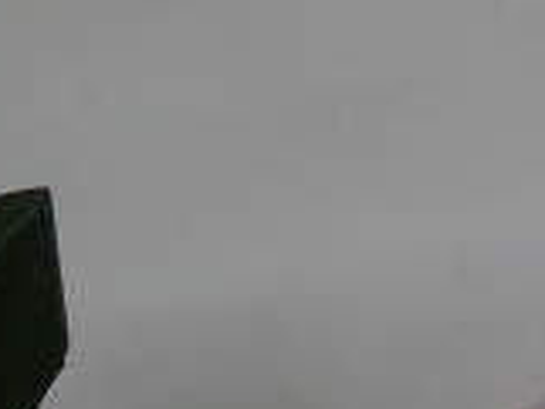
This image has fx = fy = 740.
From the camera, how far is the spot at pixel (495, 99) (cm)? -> 26.0 cm
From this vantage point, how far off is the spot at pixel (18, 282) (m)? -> 0.084 m
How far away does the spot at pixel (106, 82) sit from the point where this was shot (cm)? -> 25.1 cm
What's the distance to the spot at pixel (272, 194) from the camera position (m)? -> 0.226 m
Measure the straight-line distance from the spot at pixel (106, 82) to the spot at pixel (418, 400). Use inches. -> 5.7 in
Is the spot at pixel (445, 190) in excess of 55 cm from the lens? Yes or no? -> No
